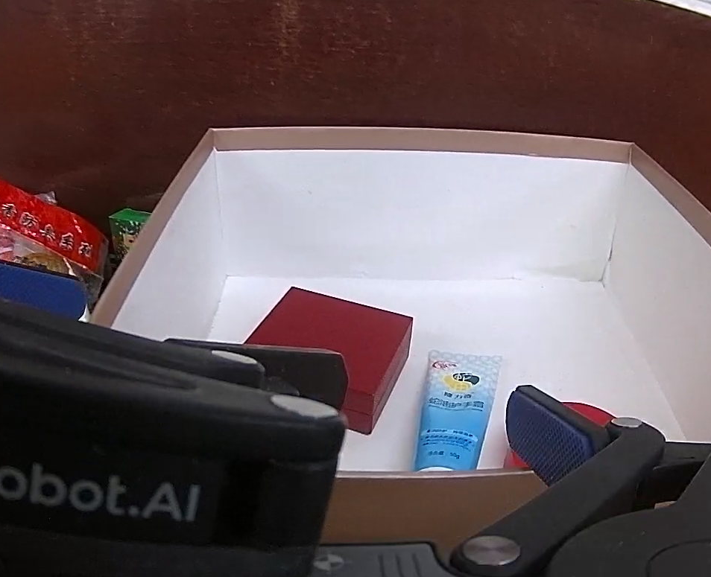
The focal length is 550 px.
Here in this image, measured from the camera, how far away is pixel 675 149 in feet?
1.177

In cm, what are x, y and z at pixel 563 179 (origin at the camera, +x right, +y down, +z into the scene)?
(14.6, -7.5, 36.6)

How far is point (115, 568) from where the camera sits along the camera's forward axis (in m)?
0.047

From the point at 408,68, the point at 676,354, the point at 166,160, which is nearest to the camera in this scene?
the point at 676,354

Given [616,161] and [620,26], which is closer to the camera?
[620,26]

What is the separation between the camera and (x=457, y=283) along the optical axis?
411 mm

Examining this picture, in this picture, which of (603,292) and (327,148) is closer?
(327,148)

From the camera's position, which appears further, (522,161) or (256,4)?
(522,161)

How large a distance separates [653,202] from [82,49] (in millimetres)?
404

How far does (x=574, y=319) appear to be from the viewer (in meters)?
0.374

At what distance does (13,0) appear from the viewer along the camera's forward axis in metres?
0.309

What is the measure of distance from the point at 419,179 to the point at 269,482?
331 mm

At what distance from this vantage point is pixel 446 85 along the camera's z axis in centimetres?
34.5

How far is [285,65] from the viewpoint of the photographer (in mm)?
341

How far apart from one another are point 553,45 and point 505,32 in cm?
3.5

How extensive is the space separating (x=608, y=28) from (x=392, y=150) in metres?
0.175

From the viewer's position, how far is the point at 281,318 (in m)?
0.323

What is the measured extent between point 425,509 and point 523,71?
0.297m

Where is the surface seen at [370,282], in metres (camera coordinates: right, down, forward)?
(0.011, -0.004, 0.409)

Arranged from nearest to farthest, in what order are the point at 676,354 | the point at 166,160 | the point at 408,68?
the point at 676,354 < the point at 408,68 < the point at 166,160

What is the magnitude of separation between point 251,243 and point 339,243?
0.063 m

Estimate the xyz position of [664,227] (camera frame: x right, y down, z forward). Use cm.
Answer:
(19.7, -3.6, 31.4)

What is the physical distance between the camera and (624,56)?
0.328 meters
